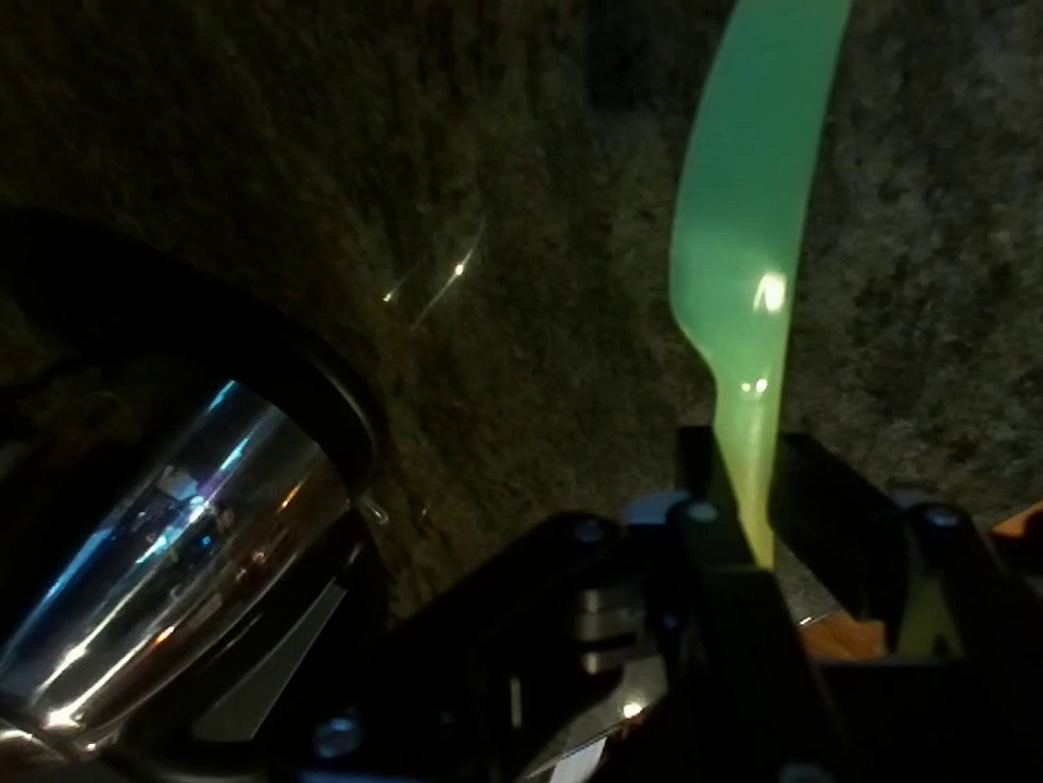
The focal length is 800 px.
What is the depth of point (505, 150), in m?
0.323
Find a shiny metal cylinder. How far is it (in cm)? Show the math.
Location: (233, 501)
Edges: (100, 519), (221, 636)
Apparent size = √((221 − 100)² + (636 − 519)²) = 168 px
Real size ≈ 8.5 cm
Distance = focal length × real size / apparent size = 800 × 8.5 / 168 = 40.5 cm
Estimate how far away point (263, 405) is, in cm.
43.1
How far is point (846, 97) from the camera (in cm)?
26.0
